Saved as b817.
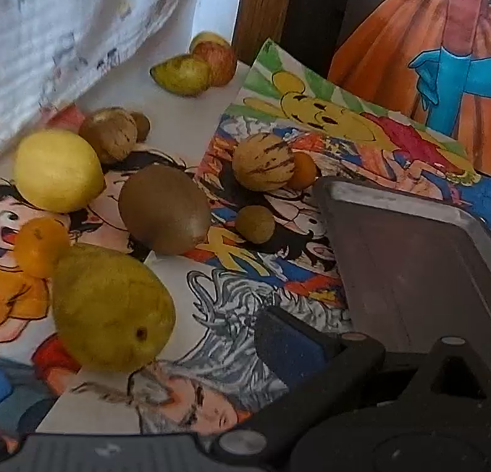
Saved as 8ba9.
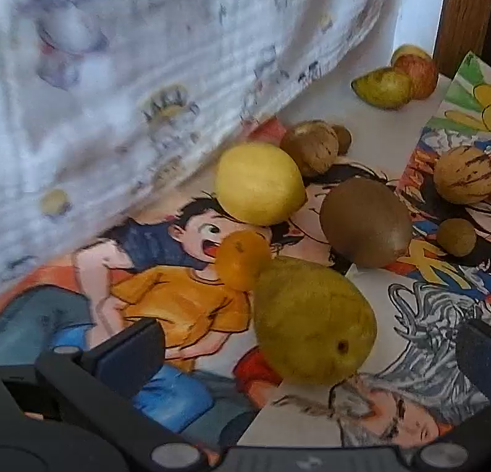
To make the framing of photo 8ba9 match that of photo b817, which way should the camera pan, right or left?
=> Right.
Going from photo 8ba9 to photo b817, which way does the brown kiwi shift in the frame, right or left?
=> Left.
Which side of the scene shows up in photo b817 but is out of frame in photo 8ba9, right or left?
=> Right.
